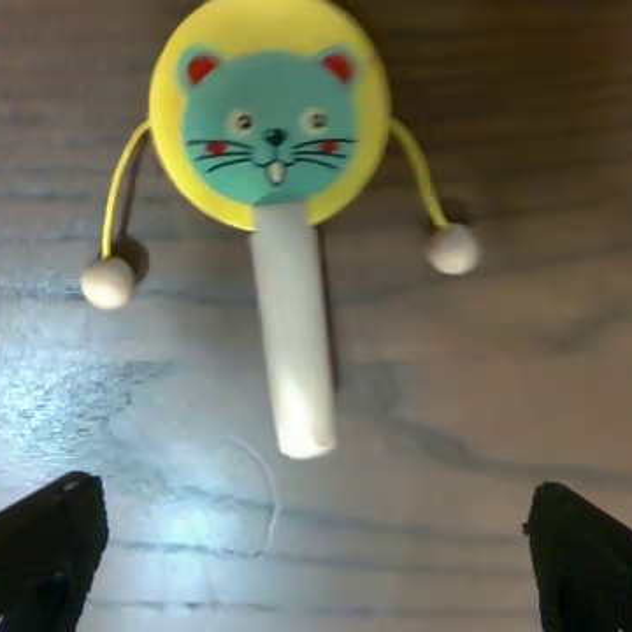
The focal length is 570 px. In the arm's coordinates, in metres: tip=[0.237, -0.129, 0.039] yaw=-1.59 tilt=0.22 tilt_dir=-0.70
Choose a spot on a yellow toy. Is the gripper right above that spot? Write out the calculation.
Yellow toy: pixel (272, 122)
Going straight down, the gripper lands at: (288, 413)
Offset right in the picture ≈ -0.002 m
Offset up in the picture ≈ 0.066 m
Picture right, in the arm's axes = (cos(yaw), sin(yaw)) = (cos(-1.59), sin(-1.59)) = (-0.019, -1.000)
Picture up, in the arm's axes = (-sin(yaw), cos(yaw)) = (1.000, -0.019)
Move = offset right · picture right + offset up · picture up = -0.002 · (-0.019, -1.000) + 0.066 · (1.000, -0.019) = (0.066, 0.001) m
Goal = tip + move = (0.237, -0.129) + (0.066, 0.001) = (0.303, -0.128) m
Distance to move = √(0.066² + 0.001²) = 0.066 m
Lined up (within 0.02 m)? 0.066 ≥ 0.02, so no
